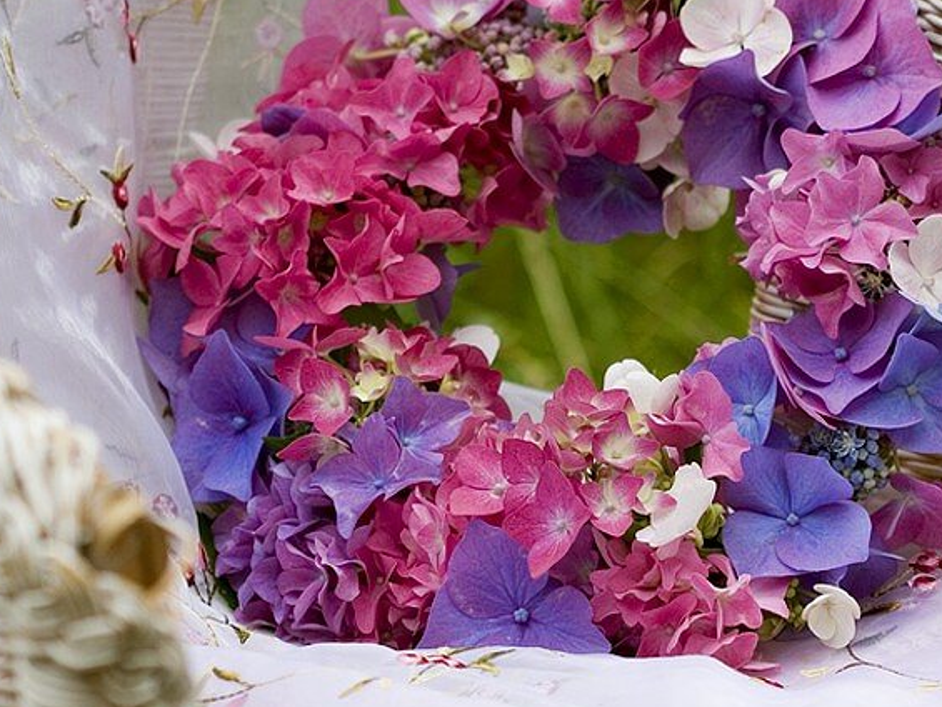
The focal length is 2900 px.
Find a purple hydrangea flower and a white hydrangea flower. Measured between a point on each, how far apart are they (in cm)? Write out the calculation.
Purple hydrangea flower: pixel (506, 601), depth ≈ 91.6 cm
White hydrangea flower: pixel (742, 14), depth ≈ 99.5 cm
Difference across the image ≈ 20.6 cm
Depth difference = 99.5 − 91.6 = 7.9 cm
Distance = √(difference across the image² + depth difference²) = √(20.6² + 7.9²) = 22.1 cm
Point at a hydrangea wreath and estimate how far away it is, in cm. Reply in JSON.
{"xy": [601, 147], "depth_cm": 102.0}
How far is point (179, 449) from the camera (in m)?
0.980
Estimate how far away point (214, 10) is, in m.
1.060
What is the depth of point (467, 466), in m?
0.929
